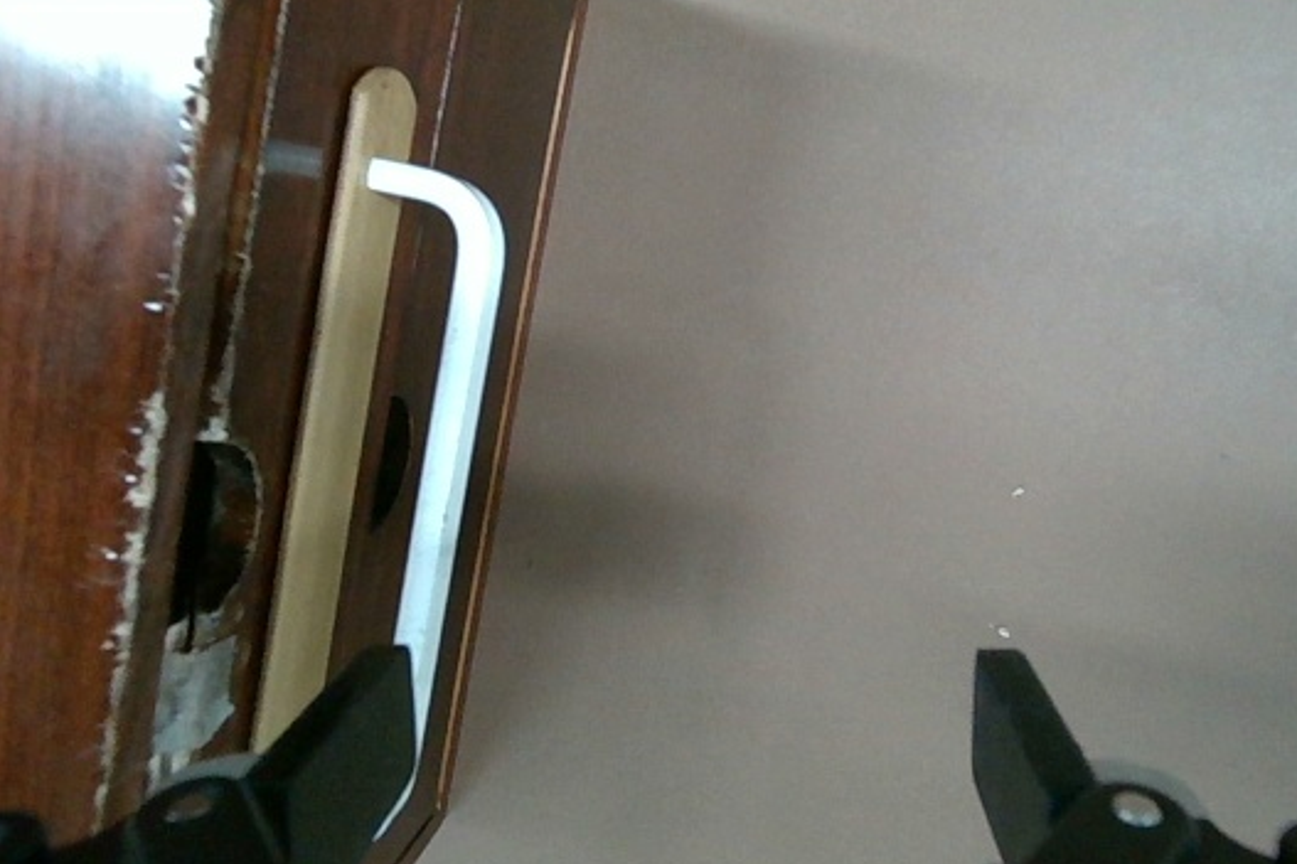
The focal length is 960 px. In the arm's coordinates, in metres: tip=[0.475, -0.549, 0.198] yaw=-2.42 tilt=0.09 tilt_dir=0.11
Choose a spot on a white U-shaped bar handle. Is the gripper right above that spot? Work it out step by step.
White U-shaped bar handle: pixel (451, 454)
Spot straight below the gripper: (767, 478)
Error right in the image ~ -0.063 m
Error up in the image ~ 0.034 m
Image right, in the arm's axes = (cos(yaw), sin(yaw)) = (cos(-2.42), sin(-2.42)) = (-0.751, -0.661)
Image up, in the arm's axes = (-sin(yaw), cos(yaw)) = (0.661, -0.751)
Move = error right * image right + error up * image up = -0.063 * (-0.751, -0.661) + 0.034 * (0.661, -0.751) = (0.070, 0.016) m
Goal = tip + move = (0.475, -0.549) + (0.070, 0.016) = (0.545, -0.533) m
Length of the move = sqrt(0.070**2 + 0.016**2) = 0.072 m
Lined up (within 0.02 m)? 0.072 >= 0.02, so no
